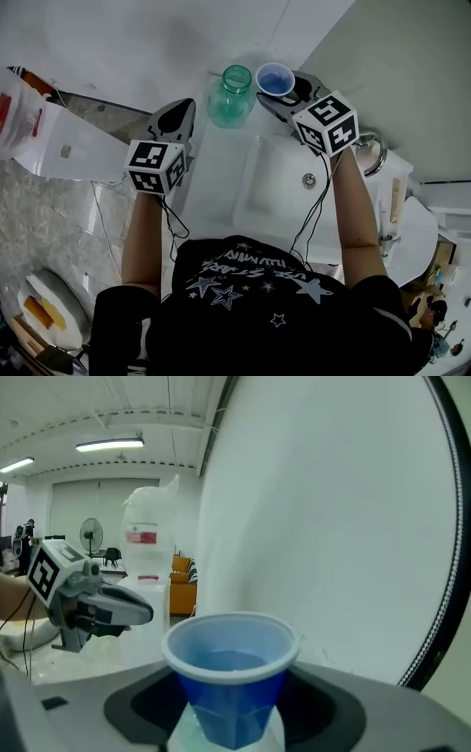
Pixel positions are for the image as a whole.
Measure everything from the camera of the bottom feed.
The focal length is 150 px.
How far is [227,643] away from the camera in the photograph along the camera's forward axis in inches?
4.30

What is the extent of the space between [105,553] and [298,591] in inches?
179.05

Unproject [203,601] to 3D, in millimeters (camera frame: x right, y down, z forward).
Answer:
(-258, 300, 1169)

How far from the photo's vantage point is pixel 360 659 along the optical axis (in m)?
0.098

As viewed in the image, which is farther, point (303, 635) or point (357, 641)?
point (303, 635)

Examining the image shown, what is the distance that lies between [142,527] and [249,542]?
577 mm

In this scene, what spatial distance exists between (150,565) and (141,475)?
13.273 ft

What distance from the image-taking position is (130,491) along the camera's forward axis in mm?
3412

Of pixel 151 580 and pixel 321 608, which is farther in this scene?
pixel 151 580

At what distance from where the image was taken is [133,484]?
3.407m

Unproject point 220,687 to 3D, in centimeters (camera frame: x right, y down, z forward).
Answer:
(-0.7, 6.1, 6.0)

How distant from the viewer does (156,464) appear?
3393 mm

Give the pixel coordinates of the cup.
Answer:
[231, 670]

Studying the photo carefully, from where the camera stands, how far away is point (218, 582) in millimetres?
717

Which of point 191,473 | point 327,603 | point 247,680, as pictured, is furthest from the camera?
point 191,473

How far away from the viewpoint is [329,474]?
16.2 cm

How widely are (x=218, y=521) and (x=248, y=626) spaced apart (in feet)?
2.684

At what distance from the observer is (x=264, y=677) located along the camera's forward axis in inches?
2.43
